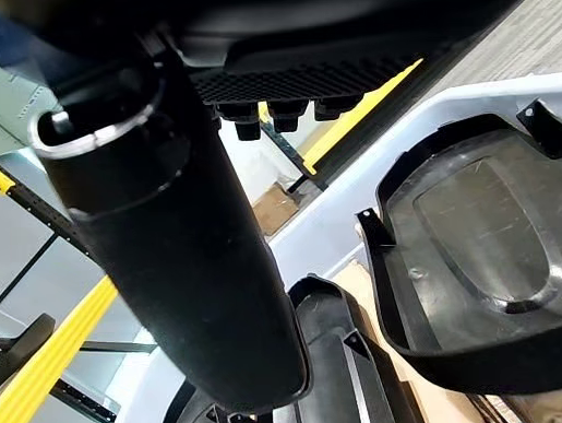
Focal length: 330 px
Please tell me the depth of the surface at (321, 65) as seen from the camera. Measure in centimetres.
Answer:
6.3 cm
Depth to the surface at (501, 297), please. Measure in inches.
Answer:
7.4 in
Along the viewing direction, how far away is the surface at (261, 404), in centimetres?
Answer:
7.4 cm
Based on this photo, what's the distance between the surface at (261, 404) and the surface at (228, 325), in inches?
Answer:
0.9 in
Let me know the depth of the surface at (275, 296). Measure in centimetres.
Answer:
7.0 cm
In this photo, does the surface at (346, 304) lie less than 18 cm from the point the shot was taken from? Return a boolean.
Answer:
false
